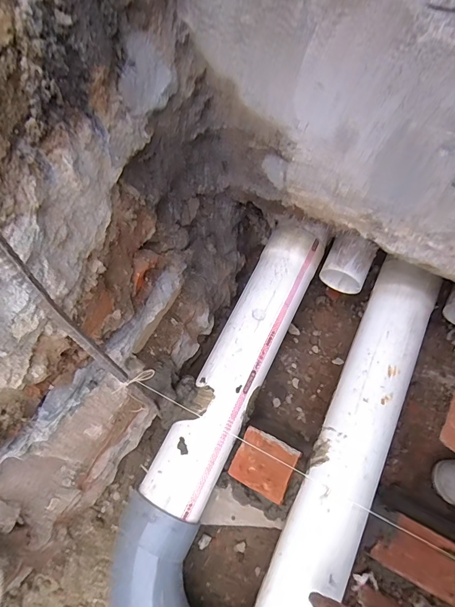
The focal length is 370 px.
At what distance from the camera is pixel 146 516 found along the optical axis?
1.874 ft

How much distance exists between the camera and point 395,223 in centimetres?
56.4

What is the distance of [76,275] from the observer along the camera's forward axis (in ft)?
1.40

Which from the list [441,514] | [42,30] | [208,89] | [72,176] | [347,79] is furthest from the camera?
[441,514]

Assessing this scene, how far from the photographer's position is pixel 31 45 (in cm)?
29.3

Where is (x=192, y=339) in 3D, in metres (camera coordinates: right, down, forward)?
(-0.074, 0.075, 0.782)

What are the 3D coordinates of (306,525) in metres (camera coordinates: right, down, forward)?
(0.122, 0.341, 0.570)

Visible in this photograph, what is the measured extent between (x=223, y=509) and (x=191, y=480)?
124 millimetres

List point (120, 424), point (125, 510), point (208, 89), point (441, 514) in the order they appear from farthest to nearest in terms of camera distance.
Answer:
point (441, 514) → point (120, 424) → point (125, 510) → point (208, 89)

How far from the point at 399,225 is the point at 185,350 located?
1.508 ft

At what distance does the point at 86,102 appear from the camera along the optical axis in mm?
366

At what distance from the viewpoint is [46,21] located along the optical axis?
0.29 metres

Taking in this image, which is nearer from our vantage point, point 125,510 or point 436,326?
point 125,510

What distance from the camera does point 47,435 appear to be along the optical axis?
1.681 feet

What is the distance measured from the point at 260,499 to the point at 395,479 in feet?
1.13

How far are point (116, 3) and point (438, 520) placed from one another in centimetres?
95.6

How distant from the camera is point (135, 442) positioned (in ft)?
2.36

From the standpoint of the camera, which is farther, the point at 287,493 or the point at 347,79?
the point at 287,493

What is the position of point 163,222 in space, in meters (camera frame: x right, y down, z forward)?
(-0.103, -0.131, 0.598)

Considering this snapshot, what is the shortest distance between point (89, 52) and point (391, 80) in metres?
0.31

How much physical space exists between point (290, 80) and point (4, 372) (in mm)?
474

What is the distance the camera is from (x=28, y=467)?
1.846ft
